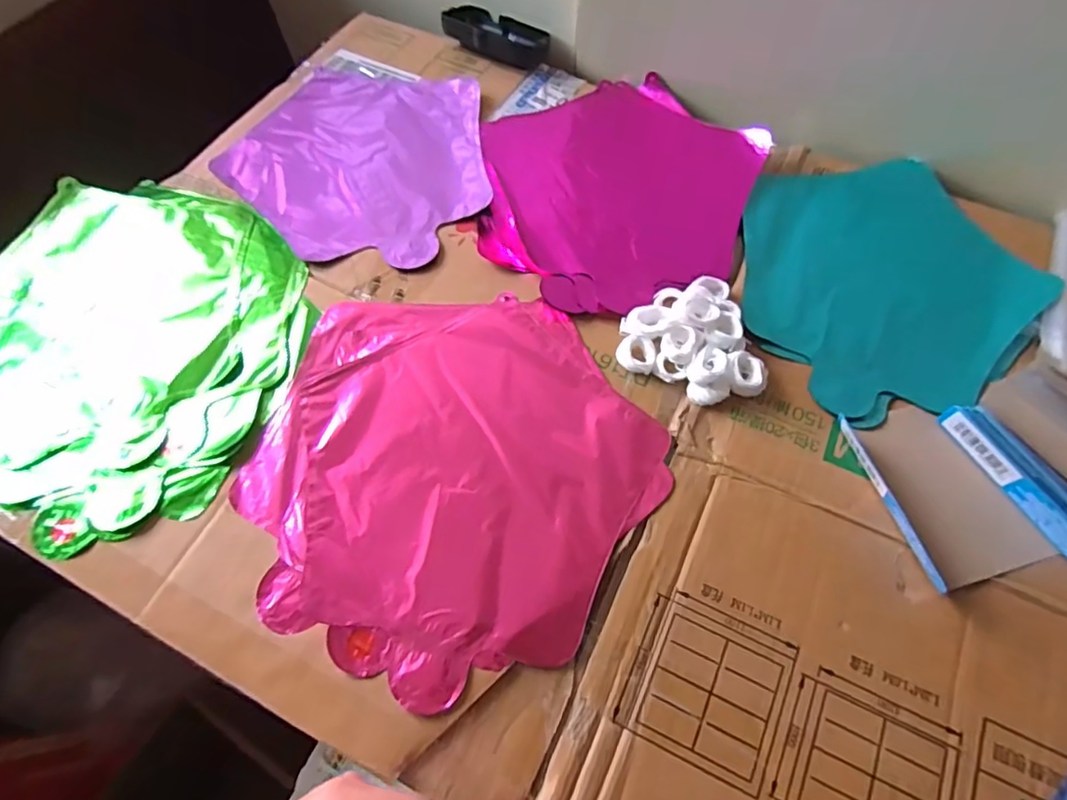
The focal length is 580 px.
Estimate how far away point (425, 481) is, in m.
0.376
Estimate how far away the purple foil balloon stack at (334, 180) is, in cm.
50.2
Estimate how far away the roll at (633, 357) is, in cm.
40.5
